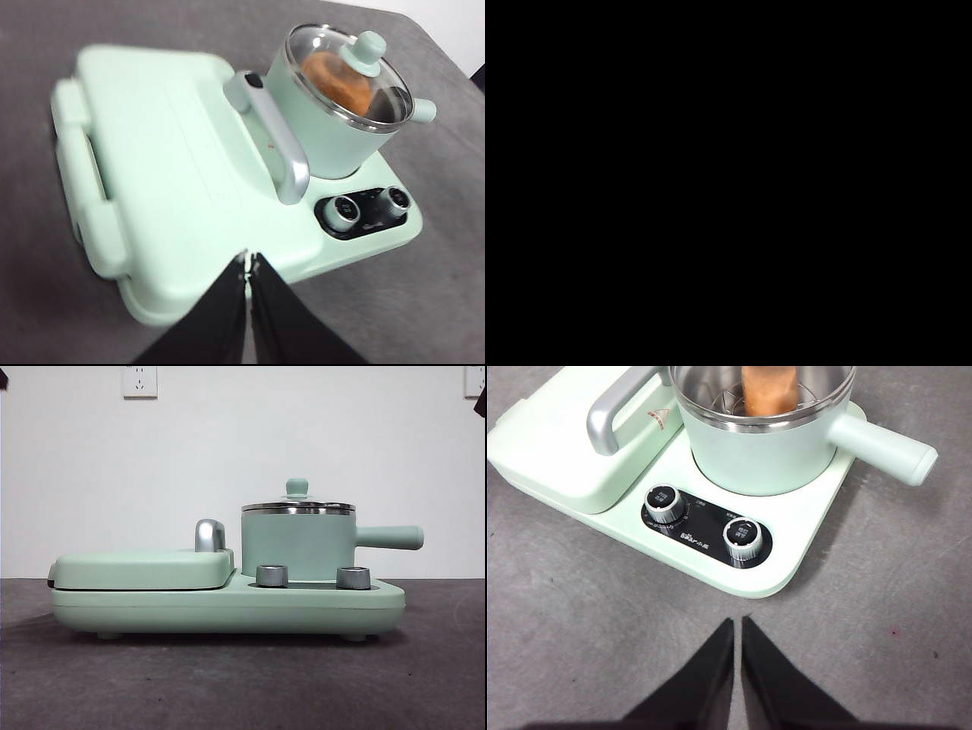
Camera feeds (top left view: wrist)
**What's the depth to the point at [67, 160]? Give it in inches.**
12.5 inches

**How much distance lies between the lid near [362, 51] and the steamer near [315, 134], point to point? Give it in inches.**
3.8 inches

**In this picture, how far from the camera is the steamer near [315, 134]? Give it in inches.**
15.3 inches

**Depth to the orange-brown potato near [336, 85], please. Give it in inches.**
16.6 inches

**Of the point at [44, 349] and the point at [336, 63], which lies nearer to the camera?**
the point at [44, 349]

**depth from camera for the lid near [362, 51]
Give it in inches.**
15.4 inches

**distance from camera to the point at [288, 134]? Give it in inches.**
13.4 inches

